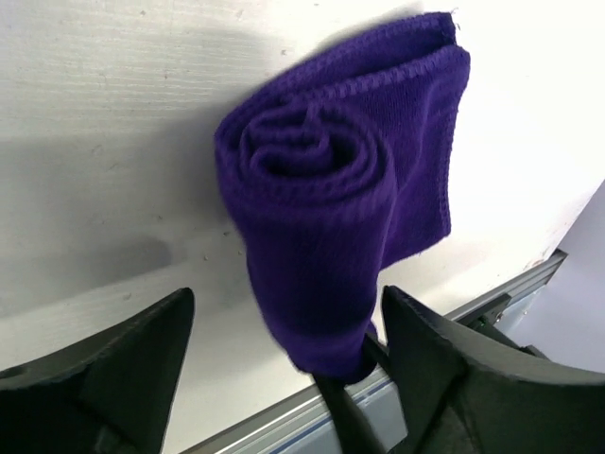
- What distance along the pointing axis separates the jaws from the purple towel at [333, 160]? Report lengths in centimeters.
- 2.0 centimetres.
- I need to center on the purple towel. Shift left or right?
- Right.
